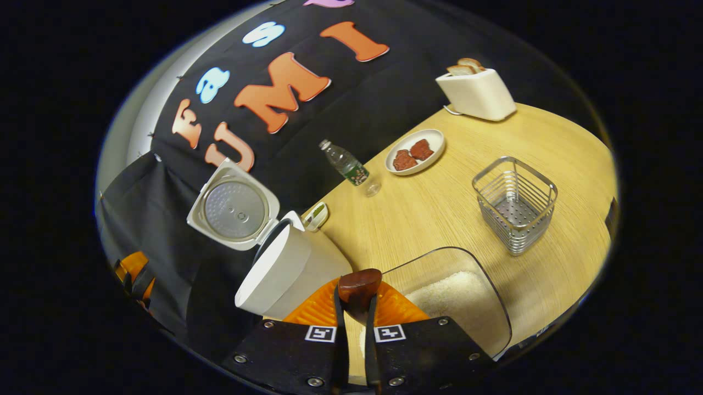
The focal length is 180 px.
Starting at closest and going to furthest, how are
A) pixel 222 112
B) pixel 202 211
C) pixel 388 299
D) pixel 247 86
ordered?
pixel 388 299 < pixel 202 211 < pixel 247 86 < pixel 222 112

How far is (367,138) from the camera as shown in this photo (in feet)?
2.288

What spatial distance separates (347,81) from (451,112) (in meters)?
0.419

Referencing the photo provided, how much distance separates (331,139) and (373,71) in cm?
38.1

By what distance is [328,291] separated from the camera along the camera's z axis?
0.364 feet

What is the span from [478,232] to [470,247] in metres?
0.029

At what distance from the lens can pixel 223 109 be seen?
543 mm

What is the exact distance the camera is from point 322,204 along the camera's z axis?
74.0 cm

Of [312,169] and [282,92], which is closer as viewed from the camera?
[282,92]

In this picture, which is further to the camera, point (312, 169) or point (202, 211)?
point (312, 169)

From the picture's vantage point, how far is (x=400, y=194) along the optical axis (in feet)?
1.411

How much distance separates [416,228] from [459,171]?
0.172m

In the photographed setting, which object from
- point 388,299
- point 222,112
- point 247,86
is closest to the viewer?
point 388,299

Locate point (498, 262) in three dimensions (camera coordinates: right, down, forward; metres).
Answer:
(0.190, 0.091, 0.159)

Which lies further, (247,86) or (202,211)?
(247,86)

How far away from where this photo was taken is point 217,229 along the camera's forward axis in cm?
38.0

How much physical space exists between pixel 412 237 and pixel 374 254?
90 millimetres

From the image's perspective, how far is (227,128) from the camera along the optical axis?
604 millimetres

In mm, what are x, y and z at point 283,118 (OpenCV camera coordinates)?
(-289, -391, 616)

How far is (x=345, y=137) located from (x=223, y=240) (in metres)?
0.621

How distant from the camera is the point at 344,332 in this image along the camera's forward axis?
0.210 ft

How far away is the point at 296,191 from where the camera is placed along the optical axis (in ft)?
2.841

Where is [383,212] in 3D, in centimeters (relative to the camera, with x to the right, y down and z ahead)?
(7.3, 3.0, 43.2)
